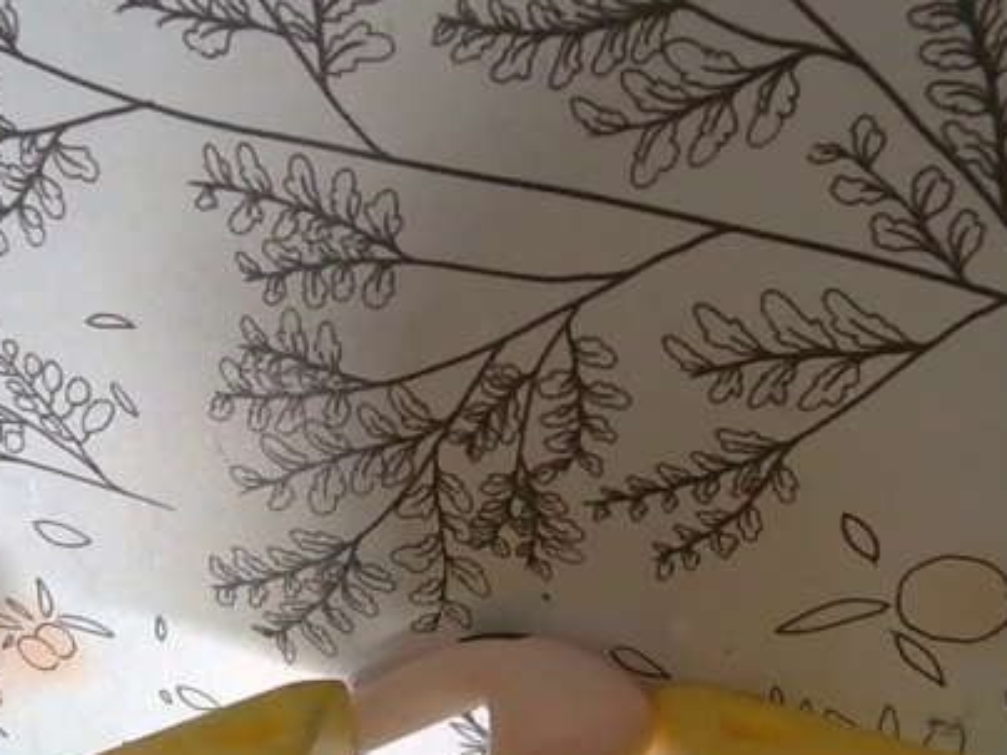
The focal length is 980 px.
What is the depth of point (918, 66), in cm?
6.5
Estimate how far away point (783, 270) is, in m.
0.073
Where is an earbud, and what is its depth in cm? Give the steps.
Location: (567, 713)
Endpoints: (385, 675), (643, 752)
Size in the image = √((643 - 385)² + (752 - 675)²) = 269 px
Real size ≈ 2.6 cm
Distance = focal length · real size / size in the image = 980 · 2.6 / 269 = 9.5 cm
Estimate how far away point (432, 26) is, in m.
0.072
